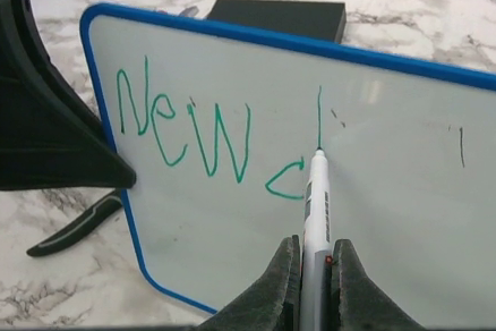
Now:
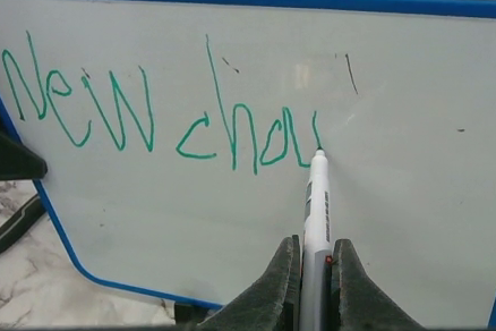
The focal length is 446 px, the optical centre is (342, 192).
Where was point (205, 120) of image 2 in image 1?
[300, 164]
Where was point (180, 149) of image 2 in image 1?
[269, 186]
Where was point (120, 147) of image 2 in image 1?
[210, 174]
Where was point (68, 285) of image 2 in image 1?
[129, 287]
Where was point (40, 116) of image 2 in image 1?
[139, 132]
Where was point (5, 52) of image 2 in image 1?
[120, 72]
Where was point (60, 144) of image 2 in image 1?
[152, 161]
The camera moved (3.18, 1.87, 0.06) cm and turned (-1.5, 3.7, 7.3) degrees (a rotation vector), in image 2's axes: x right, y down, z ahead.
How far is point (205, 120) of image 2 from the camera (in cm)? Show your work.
Match in image 1: (300, 164)
Lens distortion: small
Without the rotation = (300, 164) rotated by (1.5, -3.7, -7.3) degrees = (267, 159)
Parallax in x = 267 - 205 = 62 px
Pixels from centre = 267 - 342 = -75 px
Depth = (focal length * move right - pixels from centre * move ahead) / parallax = (446 * 3.18 - (-75) * 0.06) / 62 = (1418.28 - (-4.5)) / 62 = 1422.78 / 62 = 22.9 cm
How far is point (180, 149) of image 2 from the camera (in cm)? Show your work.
Match in image 1: (269, 186)
Lens distortion: small
Without the rotation = (269, 186) rotated by (1.5, -3.7, -7.3) degrees = (238, 185)
Parallax in x = 238 - 180 = 58 px
Pixels from centre = 238 - 342 = -104 px
Depth = (focal length * move right - pixels from centre * move ahead) / parallax = (446 * 3.18 - (-104) * 0.06) / 58 = (1418.28 - (-6.24)) / 58 = 1424.52 / 58 = 24.6 cm
